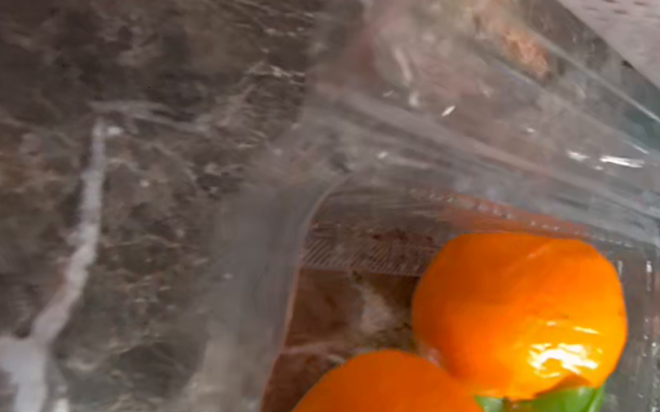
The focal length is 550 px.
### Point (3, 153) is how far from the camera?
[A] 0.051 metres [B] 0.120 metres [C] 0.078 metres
B

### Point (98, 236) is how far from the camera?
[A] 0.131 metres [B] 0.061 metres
A

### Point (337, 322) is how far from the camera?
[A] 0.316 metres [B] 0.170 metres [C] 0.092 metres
B

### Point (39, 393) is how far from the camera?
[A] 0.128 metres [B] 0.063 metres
A

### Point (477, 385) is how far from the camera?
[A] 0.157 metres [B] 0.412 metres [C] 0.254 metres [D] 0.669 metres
A

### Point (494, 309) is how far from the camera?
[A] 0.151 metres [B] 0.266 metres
A

